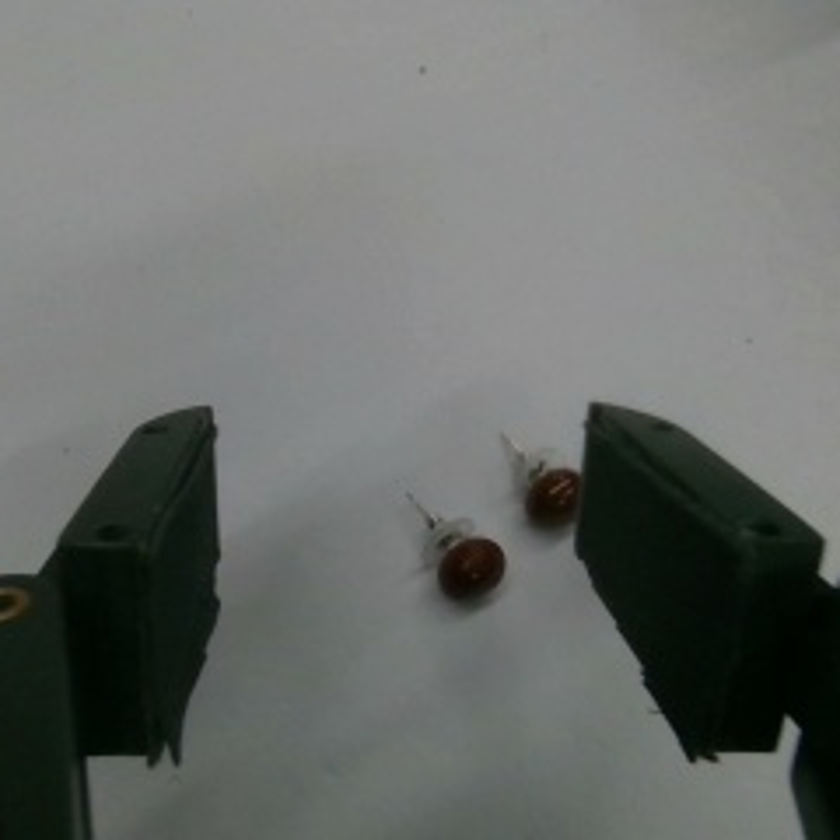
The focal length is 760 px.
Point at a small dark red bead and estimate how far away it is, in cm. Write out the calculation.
Position in the image: (470, 568)
Edges: (439, 570), (502, 570)
Span in the image = 502 - 439 = 63 px
Actual span ≈ 1.0 cm
Depth = focal length * actual span / span in the image = 760 * 1.0 / 63 = 12.1 cm
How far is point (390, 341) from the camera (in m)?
0.149
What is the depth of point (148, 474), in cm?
8.1
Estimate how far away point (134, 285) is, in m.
0.154
